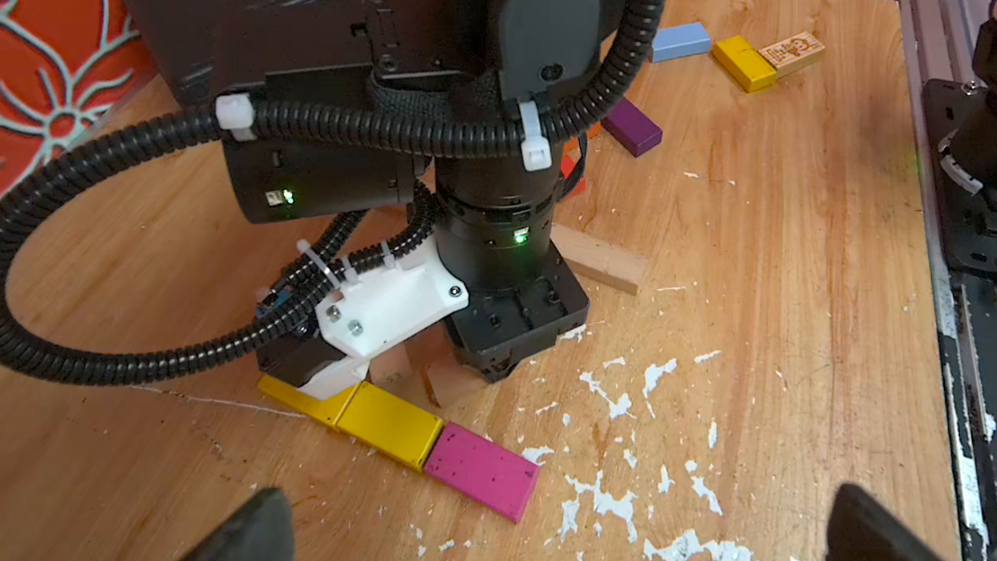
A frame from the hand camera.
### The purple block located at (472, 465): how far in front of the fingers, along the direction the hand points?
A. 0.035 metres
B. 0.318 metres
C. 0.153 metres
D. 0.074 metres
C. 0.153 metres

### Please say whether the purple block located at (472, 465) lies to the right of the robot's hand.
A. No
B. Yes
A. No

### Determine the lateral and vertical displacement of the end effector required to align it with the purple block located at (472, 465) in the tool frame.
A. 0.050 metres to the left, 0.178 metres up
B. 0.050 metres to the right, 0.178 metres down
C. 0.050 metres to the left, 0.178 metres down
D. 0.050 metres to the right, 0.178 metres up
C. 0.050 metres to the left, 0.178 metres down

